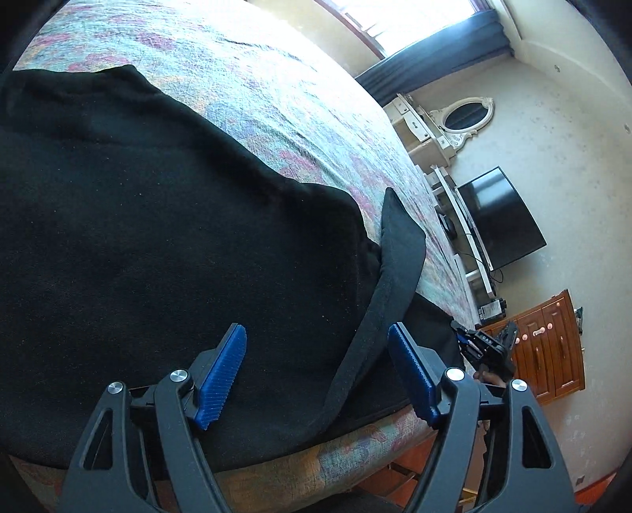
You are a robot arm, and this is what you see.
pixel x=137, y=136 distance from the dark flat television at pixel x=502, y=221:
203.7 cm
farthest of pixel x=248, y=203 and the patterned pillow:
can't see any patterned pillow
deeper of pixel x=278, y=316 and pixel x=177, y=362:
pixel x=278, y=316
